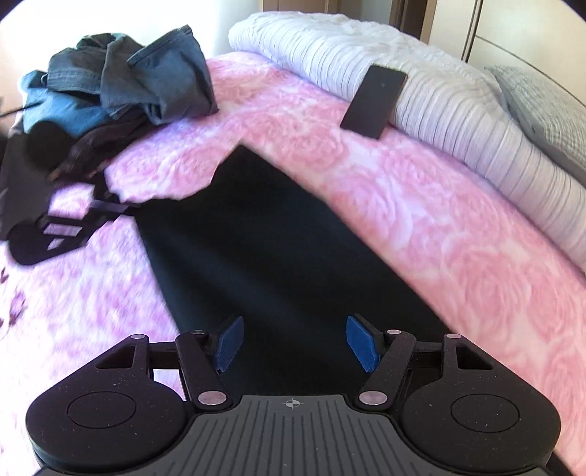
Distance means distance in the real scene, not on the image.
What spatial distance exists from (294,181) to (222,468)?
332 millimetres

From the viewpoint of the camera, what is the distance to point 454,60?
0.514 meters

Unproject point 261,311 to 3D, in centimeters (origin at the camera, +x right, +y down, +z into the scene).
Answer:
(-2.0, 5.1, 23.4)

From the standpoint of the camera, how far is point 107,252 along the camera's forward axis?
270mm

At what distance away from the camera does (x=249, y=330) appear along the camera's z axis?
0.224 meters

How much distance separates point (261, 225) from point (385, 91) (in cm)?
37.5

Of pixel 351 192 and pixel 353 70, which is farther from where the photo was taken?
pixel 353 70

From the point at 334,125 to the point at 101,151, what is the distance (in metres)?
0.412

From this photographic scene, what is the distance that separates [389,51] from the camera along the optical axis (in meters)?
0.449

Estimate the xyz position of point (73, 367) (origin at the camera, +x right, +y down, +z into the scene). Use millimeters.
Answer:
(-202, 109, 185)

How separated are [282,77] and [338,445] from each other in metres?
0.730

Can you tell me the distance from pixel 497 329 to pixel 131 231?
43.7 centimetres

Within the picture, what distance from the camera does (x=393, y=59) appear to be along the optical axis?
421mm

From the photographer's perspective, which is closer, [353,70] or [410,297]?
[410,297]

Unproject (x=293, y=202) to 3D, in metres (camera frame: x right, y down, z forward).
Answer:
(0.010, -0.059, 0.317)

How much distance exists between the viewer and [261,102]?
49.9cm

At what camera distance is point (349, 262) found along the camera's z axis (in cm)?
27.1

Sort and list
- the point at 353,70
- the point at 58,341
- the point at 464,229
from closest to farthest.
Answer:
the point at 58,341, the point at 464,229, the point at 353,70

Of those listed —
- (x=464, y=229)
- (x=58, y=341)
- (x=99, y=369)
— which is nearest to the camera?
(x=99, y=369)

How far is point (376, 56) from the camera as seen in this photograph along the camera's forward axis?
437 millimetres

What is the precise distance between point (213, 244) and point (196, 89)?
0.307 m

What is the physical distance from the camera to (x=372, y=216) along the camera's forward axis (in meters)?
0.315

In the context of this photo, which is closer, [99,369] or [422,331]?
[99,369]
